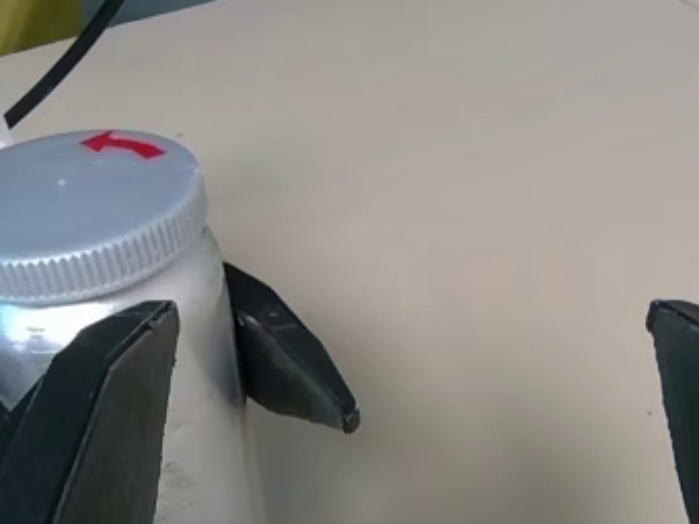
How far away from the viewer does the point at x=163, y=103 sit, in inches? 22.9
Give me the range from the camera to the point at x=607, y=502. Use inches. 10.9
which one is more distant the point at x=492, y=340 or the point at x=611, y=208 point at x=611, y=208
